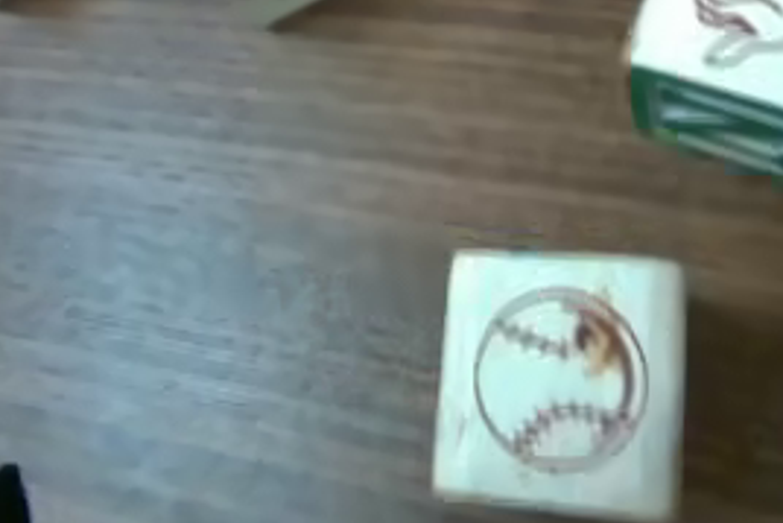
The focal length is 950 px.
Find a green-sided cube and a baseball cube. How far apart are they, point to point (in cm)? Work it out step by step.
Green-sided cube: pixel (769, 10), depth ≈ 12.0 cm
Baseball cube: pixel (565, 387), depth ≈ 11.4 cm
Gap across the image ≈ 5.4 cm
Depth gap = 12.0 - 11.4 = 0.6 cm
Distance = sqrt(gap across the image^2 + depth gap^2) = sqrt(5.4^2 + 0.6^2) = 5.4 cm
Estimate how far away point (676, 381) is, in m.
0.111
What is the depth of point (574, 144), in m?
0.153
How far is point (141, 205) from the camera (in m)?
0.171
